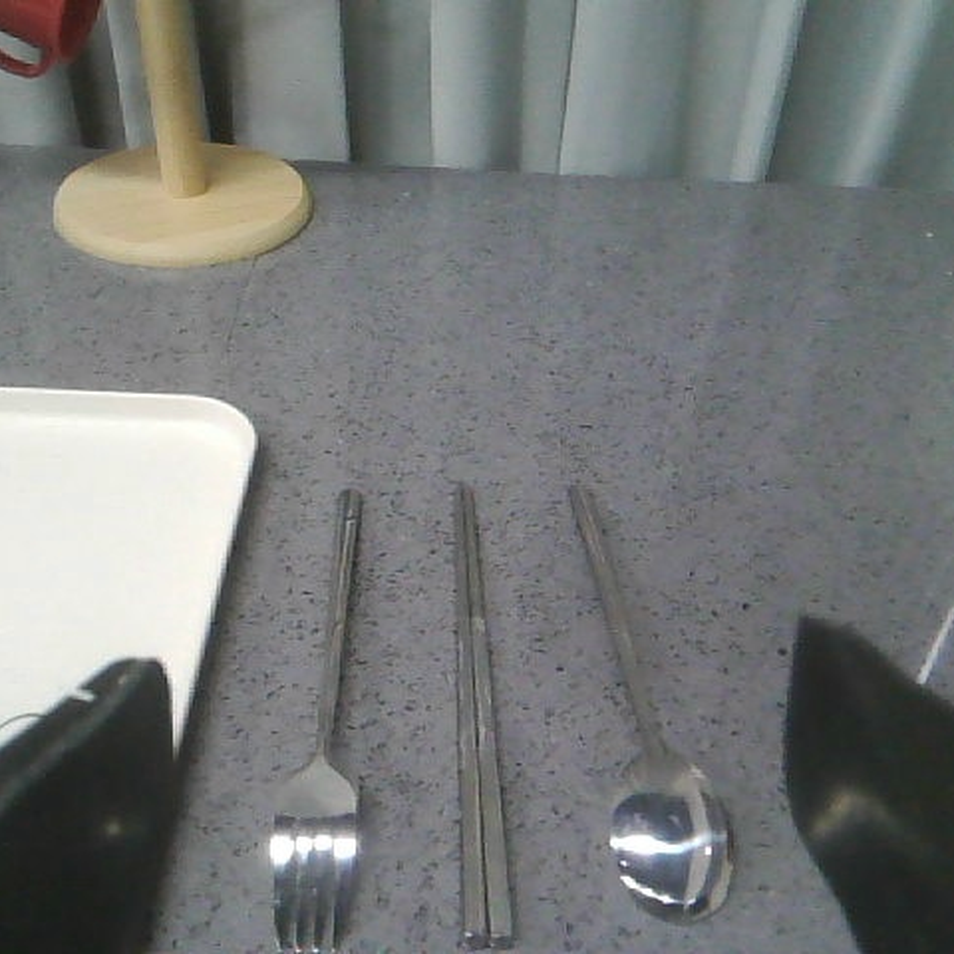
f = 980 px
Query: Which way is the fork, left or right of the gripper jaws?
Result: left
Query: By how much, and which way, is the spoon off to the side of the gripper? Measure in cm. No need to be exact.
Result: 6 right
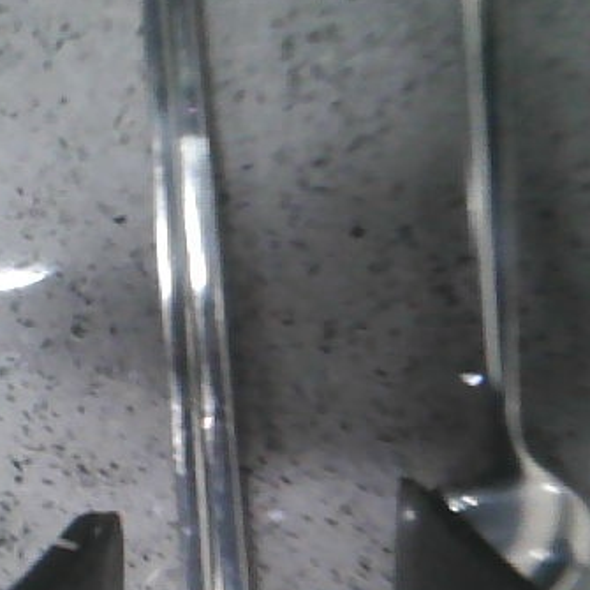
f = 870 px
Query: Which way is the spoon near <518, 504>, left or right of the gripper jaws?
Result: right
